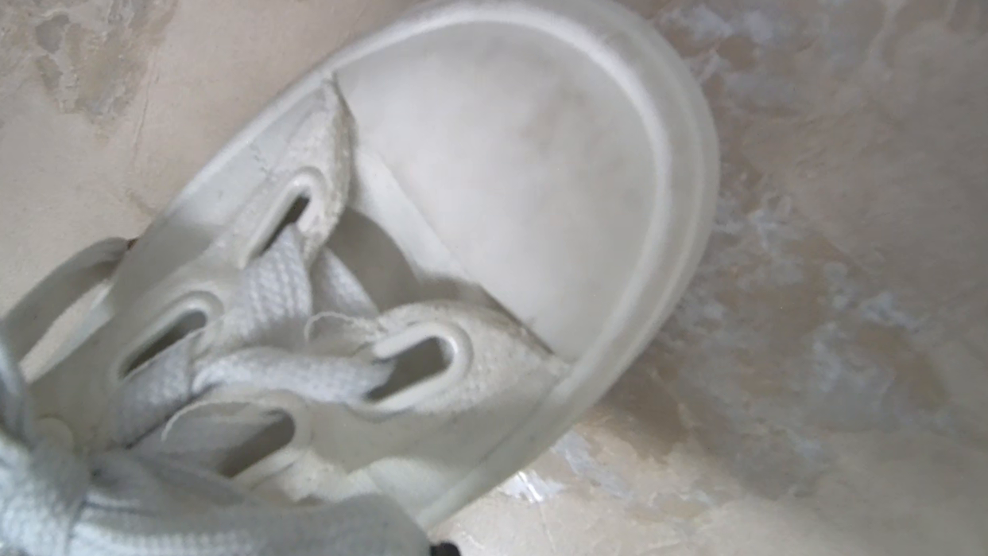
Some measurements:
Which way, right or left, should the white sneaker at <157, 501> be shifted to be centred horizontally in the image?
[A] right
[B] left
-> A
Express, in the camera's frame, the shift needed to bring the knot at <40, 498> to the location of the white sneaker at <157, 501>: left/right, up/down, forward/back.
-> 0.6 inches to the right / 0.1 inches down / 0.1 inches forward
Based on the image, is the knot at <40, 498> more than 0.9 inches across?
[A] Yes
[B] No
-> B
